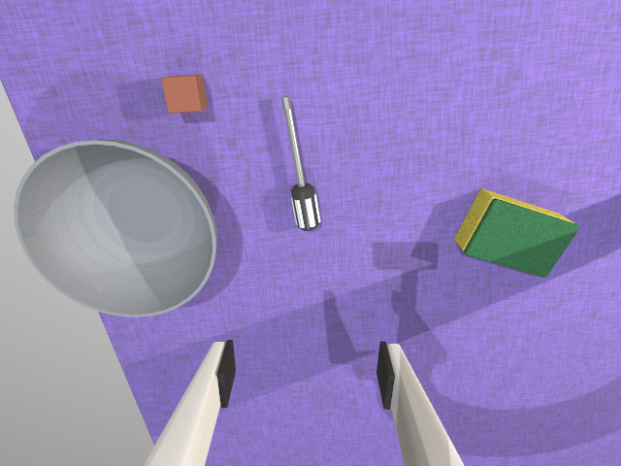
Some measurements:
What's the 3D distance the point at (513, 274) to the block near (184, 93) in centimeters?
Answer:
about 37.9 centimetres
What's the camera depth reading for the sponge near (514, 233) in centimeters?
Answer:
about 36.1 centimetres
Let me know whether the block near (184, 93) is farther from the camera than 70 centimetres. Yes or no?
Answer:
no
